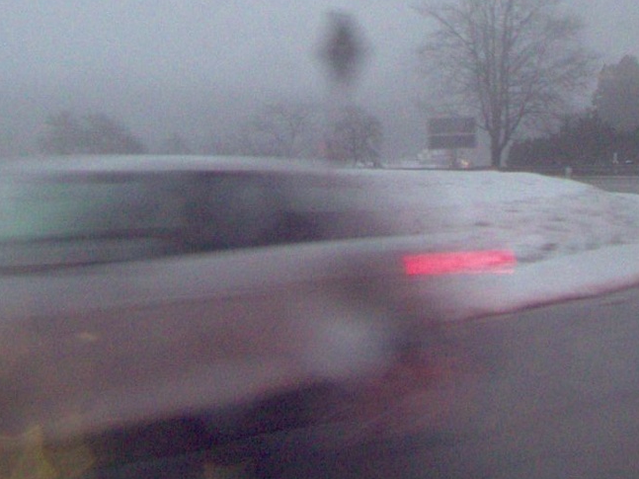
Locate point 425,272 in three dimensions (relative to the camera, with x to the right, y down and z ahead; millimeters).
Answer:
(554, 160, 5107)

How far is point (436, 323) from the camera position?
5125mm

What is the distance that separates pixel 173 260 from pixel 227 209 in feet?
1.07

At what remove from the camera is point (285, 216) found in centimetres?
484

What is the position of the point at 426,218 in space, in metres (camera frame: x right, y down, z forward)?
(0.58, -0.11, 5.27)

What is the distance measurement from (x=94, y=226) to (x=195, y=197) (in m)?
0.59

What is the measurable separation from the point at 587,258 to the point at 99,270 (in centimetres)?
979

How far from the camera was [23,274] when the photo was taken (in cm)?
404

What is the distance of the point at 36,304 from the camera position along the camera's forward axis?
3872mm

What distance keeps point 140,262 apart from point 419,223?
1.56m

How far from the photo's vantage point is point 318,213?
481cm

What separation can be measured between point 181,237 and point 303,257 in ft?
2.21

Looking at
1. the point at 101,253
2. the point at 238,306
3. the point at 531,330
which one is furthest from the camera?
the point at 531,330

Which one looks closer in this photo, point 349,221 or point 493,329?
point 349,221

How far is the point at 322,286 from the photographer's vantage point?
4701 mm

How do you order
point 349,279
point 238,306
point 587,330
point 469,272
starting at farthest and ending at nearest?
point 587,330 → point 469,272 → point 349,279 → point 238,306

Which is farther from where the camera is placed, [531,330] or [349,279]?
[531,330]

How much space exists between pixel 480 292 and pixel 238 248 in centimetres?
164

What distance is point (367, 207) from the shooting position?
495cm

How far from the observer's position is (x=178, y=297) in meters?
4.24

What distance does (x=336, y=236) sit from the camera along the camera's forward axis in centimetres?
477

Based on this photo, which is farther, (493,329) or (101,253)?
(493,329)

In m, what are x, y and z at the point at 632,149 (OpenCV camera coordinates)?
(23.95, -6.62, 73.77)
